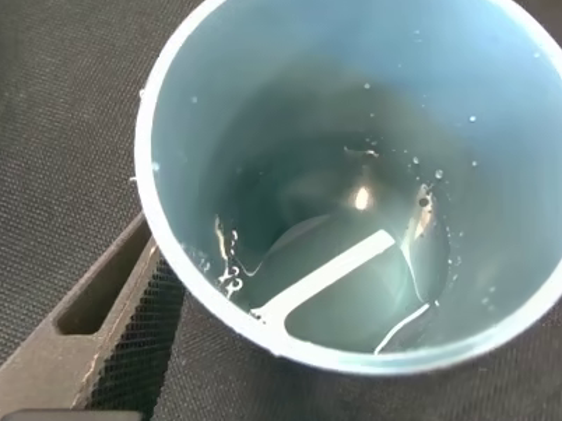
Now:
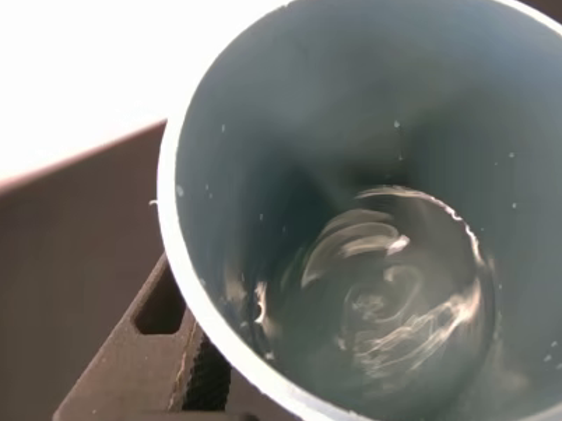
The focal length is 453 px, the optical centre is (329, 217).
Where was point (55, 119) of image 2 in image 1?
out of view
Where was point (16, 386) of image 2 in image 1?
out of view
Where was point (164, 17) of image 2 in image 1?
out of view
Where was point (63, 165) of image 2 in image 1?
out of view
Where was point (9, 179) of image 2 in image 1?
out of view
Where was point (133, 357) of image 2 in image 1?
on the gripper
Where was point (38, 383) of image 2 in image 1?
out of view
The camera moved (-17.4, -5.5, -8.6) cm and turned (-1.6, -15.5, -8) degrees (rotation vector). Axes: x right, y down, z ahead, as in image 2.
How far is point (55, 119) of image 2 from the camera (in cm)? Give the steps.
Match in image 1: out of view, so can't triangulate
Estimated depth ≈ 33.8 cm
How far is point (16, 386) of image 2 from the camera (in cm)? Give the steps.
Match in image 1: out of view, so can't triangulate
Estimated depth ≈ 31.2 cm
